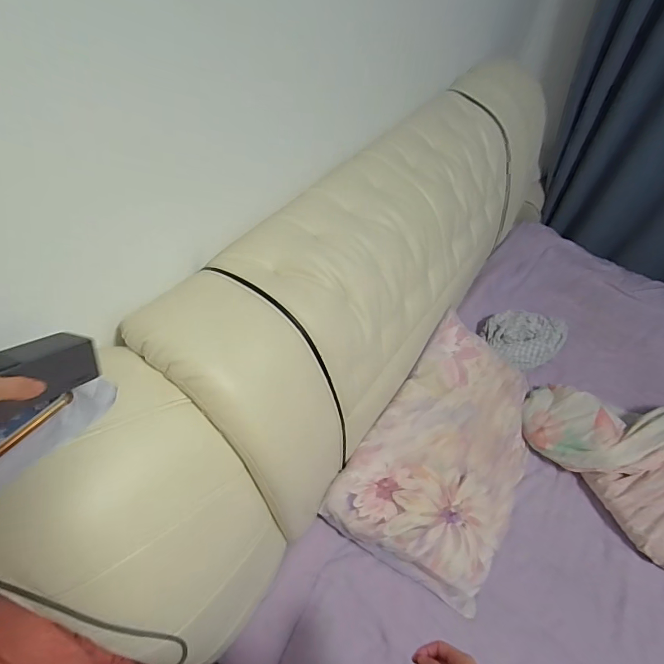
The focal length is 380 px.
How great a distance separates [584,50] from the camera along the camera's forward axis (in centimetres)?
156.0

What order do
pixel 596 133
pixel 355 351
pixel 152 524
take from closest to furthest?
pixel 152 524, pixel 355 351, pixel 596 133

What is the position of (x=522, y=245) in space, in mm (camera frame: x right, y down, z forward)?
(762, -345, 1531)

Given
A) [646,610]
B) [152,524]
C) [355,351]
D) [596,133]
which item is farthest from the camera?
[596,133]

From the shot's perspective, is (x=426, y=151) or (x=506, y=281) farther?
(x=506, y=281)

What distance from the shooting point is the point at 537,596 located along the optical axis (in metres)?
0.843

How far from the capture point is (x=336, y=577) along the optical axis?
32.44 inches

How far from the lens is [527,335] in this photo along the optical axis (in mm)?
1230

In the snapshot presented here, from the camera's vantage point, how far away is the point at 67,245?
0.582 metres

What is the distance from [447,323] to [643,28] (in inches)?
52.21

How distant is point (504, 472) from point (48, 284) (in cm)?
104.9

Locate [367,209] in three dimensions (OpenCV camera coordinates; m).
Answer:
(0.079, -0.266, 0.856)

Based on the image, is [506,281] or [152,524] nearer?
[152,524]

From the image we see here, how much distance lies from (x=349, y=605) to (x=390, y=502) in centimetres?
23.1

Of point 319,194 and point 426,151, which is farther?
point 426,151

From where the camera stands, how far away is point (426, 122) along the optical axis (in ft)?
3.507

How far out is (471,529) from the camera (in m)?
0.880

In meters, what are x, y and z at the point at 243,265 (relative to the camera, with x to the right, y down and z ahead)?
(-0.161, -0.119, 0.713)

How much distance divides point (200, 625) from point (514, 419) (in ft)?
2.927

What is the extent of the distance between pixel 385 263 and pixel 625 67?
1461 mm

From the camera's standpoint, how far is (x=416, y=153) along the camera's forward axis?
962 millimetres

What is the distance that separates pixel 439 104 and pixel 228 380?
988 millimetres

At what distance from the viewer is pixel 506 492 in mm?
964
